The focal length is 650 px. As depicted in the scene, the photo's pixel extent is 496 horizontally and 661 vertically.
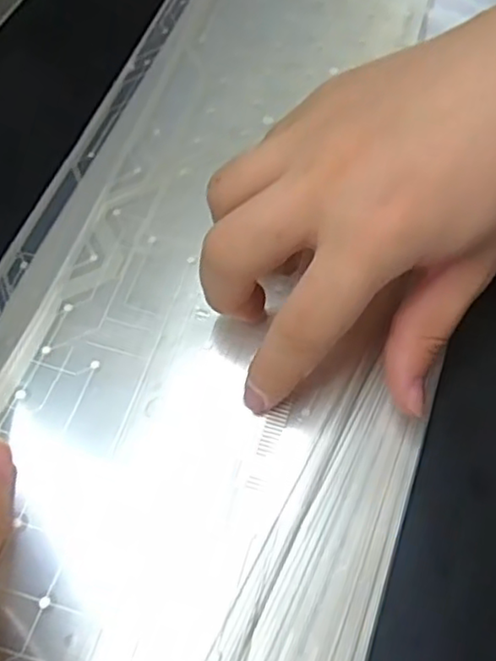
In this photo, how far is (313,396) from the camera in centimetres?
23.9

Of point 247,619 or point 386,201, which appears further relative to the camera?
point 247,619

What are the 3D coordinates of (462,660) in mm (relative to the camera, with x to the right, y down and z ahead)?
(70, 108, 214)

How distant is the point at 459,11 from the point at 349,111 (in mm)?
172

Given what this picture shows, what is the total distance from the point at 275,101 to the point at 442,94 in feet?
0.37

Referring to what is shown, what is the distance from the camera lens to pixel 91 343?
252 mm

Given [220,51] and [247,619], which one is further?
[220,51]

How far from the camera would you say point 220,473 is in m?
0.23

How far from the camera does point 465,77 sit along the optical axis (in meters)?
0.20

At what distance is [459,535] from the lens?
0.751 ft

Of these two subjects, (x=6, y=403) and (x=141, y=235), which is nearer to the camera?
(x=6, y=403)

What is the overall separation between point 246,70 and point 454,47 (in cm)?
12.2

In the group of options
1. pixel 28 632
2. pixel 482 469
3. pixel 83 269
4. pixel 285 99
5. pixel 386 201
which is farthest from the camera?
pixel 285 99

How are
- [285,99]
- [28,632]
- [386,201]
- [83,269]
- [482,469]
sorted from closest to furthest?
[386,201] → [28,632] → [482,469] → [83,269] → [285,99]

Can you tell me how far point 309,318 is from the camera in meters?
0.20

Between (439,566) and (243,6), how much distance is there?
272 millimetres

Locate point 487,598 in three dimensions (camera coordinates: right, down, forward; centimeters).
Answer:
(8.2, 9.1, 22.1)

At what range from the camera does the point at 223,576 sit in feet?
0.72

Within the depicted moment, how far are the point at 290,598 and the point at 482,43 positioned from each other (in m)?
0.19

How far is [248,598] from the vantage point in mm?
217

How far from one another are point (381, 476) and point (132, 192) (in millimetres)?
154

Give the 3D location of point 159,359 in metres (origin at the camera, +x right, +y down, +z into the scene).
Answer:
(-0.033, 0.010, 0.248)

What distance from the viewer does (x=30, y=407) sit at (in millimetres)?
240
